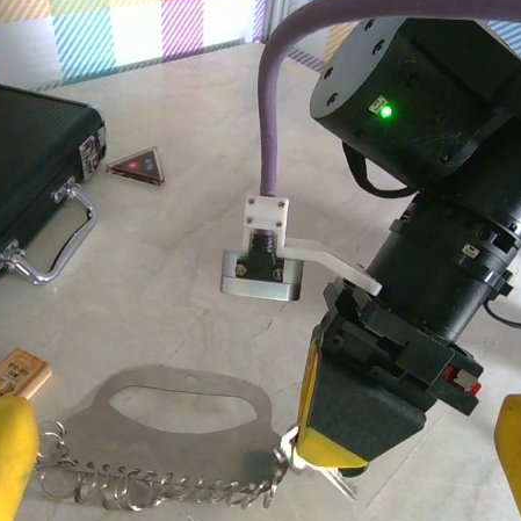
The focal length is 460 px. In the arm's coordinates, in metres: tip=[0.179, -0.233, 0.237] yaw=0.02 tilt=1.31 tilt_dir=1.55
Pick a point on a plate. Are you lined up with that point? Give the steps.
Plate: pixel (175, 417)
Going straight down, the gripper lands: below the image
Offset right in the image ≈ -0.029 m
Offset up in the image ≈ 0.114 m
Image right, in the arm's axes = (cos(yaw), sin(yaw)) = (cos(0.02), sin(0.02)) = (1.000, 0.020)
Image up, in the arm's axes = (-sin(yaw), cos(yaw)) = (-0.020, 1.000)
Move = offset right * image right + offset up * image up = -0.029 * (1.000, 0.020) + 0.114 * (-0.020, 1.000) = (-0.031, 0.113) m
Goal = tip + move = (0.179, -0.233) + (-0.031, 0.113) = (0.148, -0.120) m
Length of the move = sqrt((-0.031)^2 + 0.113^2) = 0.117 m
Lined up (within 0.02 m)? 0.117 >= 0.02, so no
